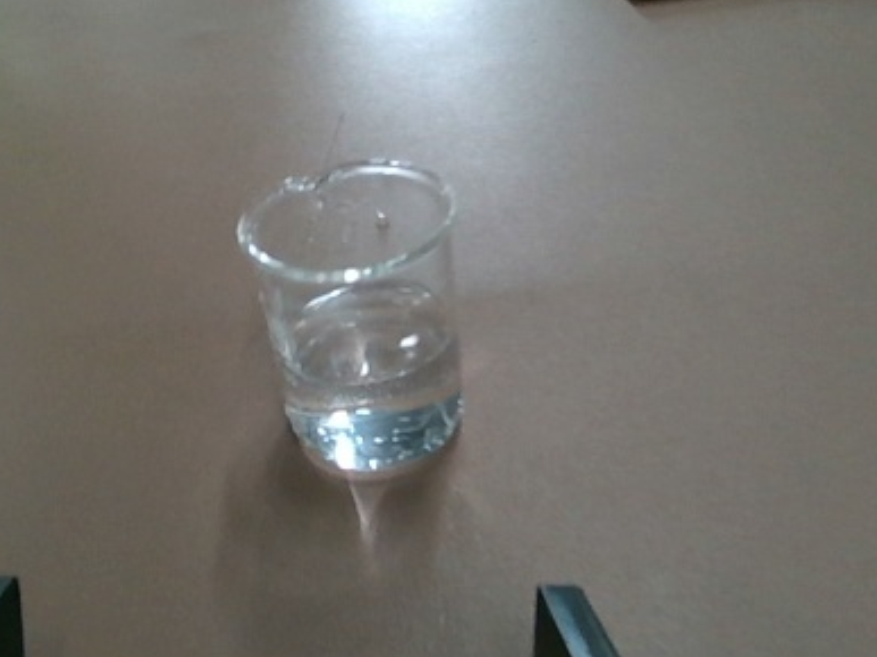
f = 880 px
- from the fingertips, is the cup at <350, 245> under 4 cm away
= No
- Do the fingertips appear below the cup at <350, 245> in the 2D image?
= Yes
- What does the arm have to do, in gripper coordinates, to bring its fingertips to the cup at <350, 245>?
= Right by 1.3 cm, up by 6.3 cm, forward by 5.0 cm
